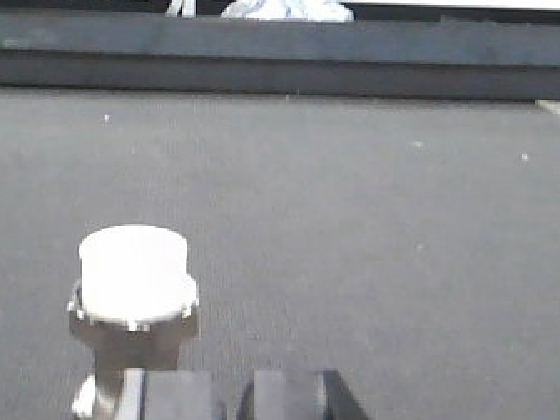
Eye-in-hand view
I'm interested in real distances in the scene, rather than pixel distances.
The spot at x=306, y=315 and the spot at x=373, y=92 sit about 53.1 centimetres from each other.
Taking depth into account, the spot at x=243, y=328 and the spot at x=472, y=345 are 12.0 centimetres apart.
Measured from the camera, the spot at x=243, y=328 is 43.8 centimetres away.
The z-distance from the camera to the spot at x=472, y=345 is 44.1 centimetres.
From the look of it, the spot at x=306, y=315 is 45.6 centimetres from the camera.
